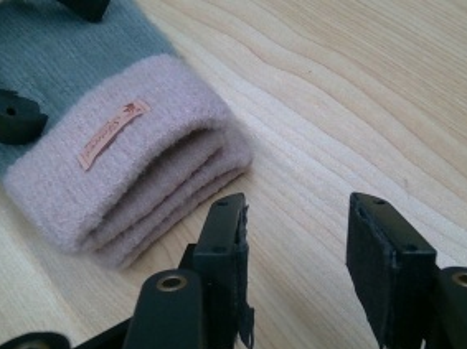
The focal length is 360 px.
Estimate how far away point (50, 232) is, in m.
0.121
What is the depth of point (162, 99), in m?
0.132
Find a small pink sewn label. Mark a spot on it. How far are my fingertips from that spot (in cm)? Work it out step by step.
Where the fingertips would meet: at (295, 218), depth: about 11.2 cm
Small pink sewn label: at (137, 107), depth: about 13.1 cm
Ahead = object depth - fingertip depth = 13.1 - 11.2 = 1.9 cm
Right of the fingertips: about -5.6 cm
Down from the fingertips: about -3.9 cm
Distance = sqrt(ahead^2 + right^2 + down^2) = sqrt(1.9^2 + (-5.6)^2 + (-3.9)^2) = 7.1 cm
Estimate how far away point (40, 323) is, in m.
0.139
